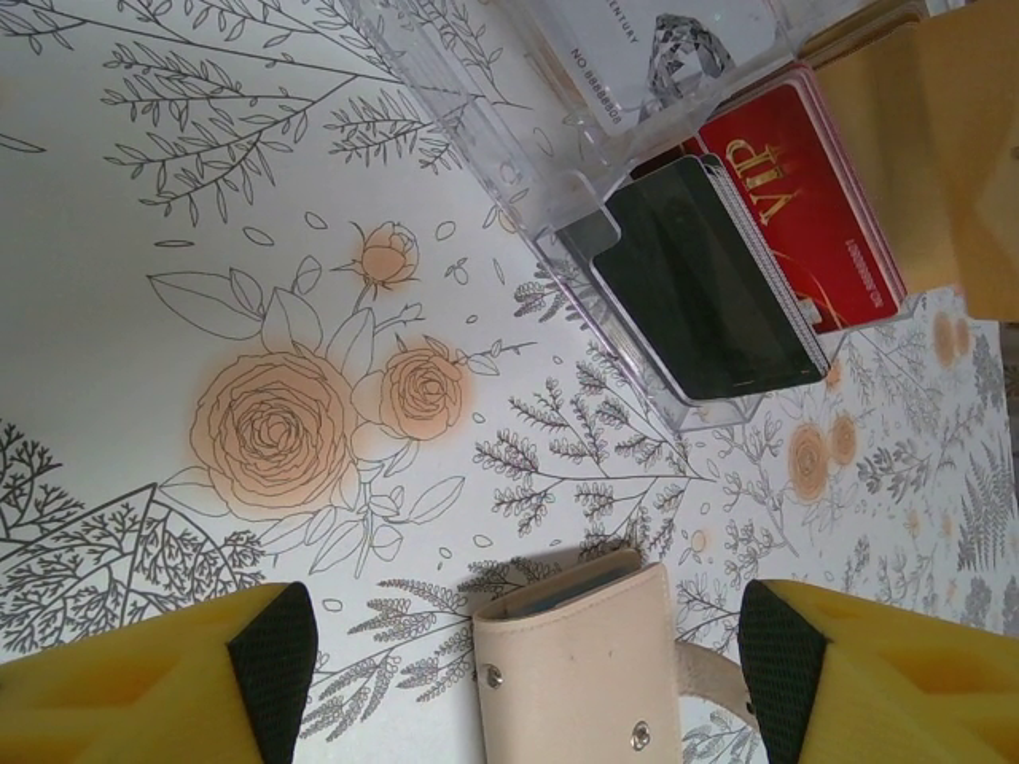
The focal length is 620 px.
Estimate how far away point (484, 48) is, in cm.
19.8
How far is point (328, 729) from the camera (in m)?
0.155
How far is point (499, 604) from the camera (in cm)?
18.6
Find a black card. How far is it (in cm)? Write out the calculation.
Location: (701, 279)
Opposite edges: (634, 331), (772, 255)
Size in the image = √((772 - 634)² + (331 - 255)²) = 158 px
Physical size ≈ 5.3 cm
Distance = focal length · physical size / size in the image = 620 · 5.3 / 158 = 20.8 cm
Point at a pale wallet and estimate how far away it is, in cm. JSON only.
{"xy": [581, 669], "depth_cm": 18.4}
